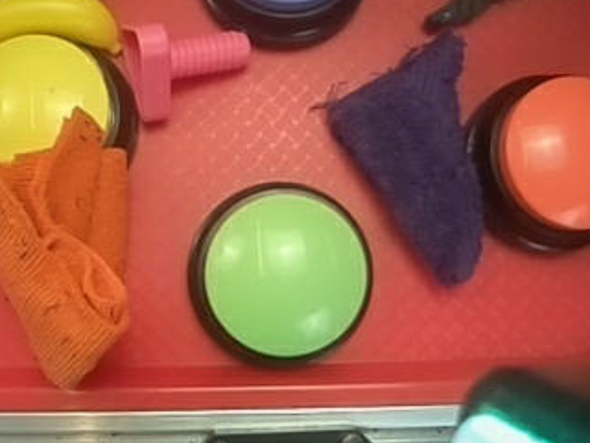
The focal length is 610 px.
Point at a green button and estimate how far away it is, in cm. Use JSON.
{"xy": [283, 274], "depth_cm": 26.7}
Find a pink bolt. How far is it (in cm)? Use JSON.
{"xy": [179, 58], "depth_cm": 28.7}
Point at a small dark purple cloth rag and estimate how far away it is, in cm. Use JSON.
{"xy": [415, 148], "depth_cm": 28.2}
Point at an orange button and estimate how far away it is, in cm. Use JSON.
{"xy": [570, 152], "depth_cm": 26.9}
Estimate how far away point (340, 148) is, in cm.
30.5
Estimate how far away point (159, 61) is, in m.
0.271
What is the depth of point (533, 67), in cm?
30.9
